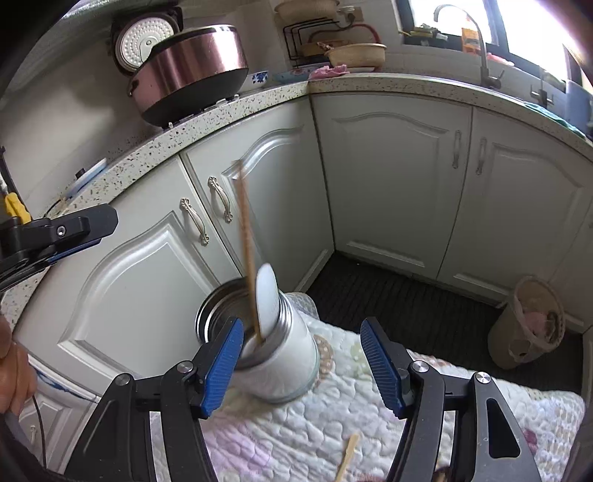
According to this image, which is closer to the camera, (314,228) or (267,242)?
(267,242)

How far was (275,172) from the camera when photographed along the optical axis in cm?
54.6

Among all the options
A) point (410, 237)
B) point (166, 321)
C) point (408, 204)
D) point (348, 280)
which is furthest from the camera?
point (348, 280)

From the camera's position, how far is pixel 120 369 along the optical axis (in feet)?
1.011

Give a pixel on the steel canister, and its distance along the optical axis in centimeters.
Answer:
(282, 356), 17.0 centimeters

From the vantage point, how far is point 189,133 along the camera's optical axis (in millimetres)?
303

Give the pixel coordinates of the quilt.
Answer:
(435, 454)

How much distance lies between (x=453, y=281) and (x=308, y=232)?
589 millimetres

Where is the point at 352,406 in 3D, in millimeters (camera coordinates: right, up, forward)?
(59, -157, 212)

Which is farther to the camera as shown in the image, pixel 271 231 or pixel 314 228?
pixel 314 228

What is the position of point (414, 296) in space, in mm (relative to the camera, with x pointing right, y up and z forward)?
(461, -134, 824)

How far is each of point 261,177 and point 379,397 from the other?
1.624ft

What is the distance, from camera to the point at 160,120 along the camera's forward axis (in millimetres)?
414

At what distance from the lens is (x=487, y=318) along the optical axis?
0.658 meters

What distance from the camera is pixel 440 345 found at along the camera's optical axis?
0.667 meters

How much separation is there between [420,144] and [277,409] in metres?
0.651

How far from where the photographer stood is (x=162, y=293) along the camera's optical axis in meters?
0.373

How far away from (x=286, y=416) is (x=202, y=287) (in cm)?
32.9

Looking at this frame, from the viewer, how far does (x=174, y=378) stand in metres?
0.066
